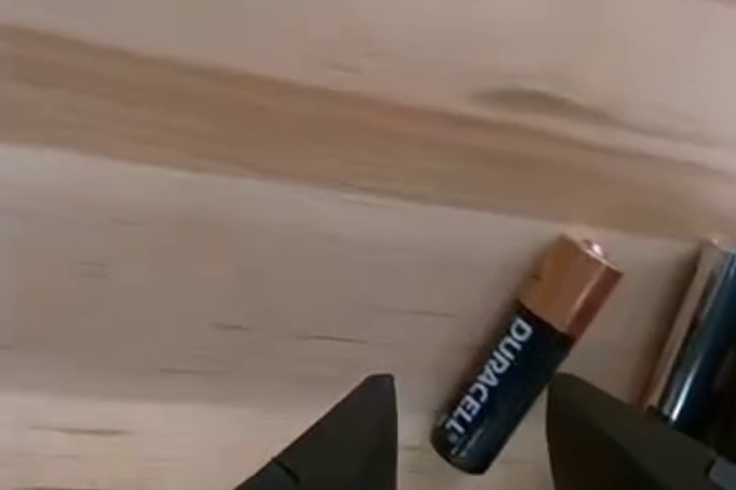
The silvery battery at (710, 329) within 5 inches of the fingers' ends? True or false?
true
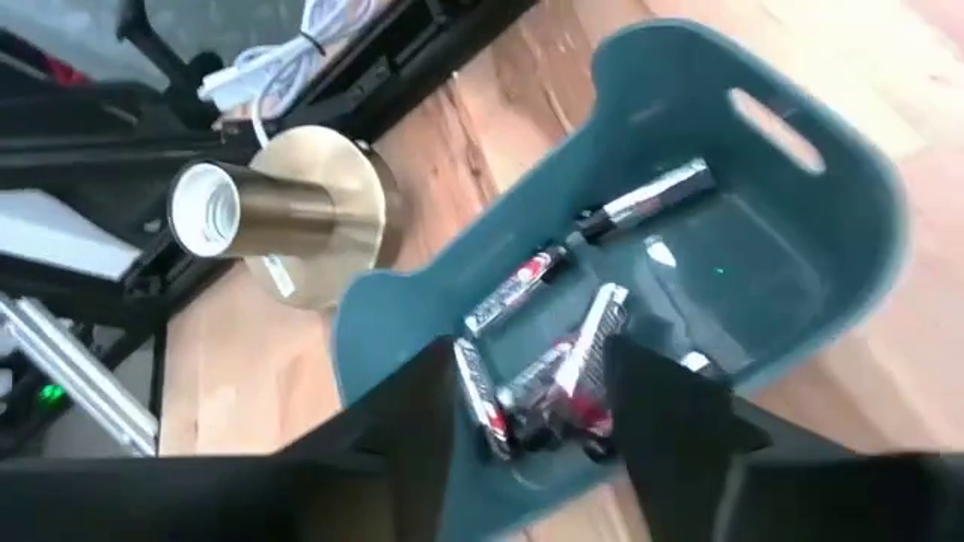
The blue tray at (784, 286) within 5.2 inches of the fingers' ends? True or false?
true
